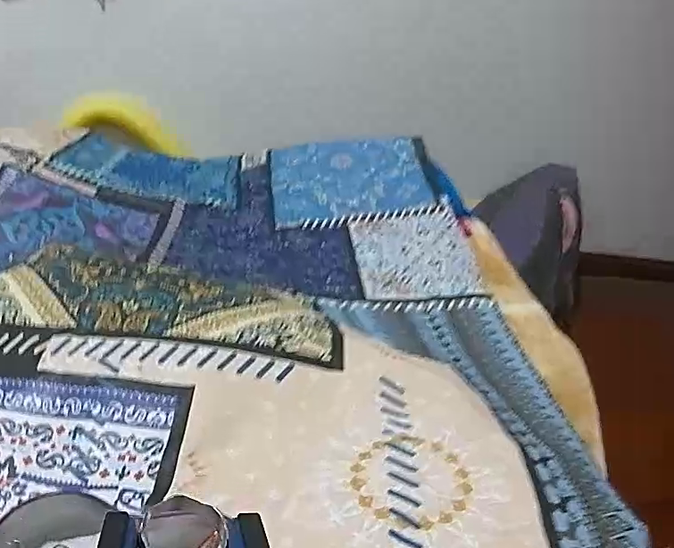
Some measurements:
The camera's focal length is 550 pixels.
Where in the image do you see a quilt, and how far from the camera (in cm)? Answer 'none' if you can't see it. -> (x=415, y=449), 24.1 centimeters
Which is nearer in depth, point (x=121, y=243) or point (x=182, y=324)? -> Point (x=182, y=324).
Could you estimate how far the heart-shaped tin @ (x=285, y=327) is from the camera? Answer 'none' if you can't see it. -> none
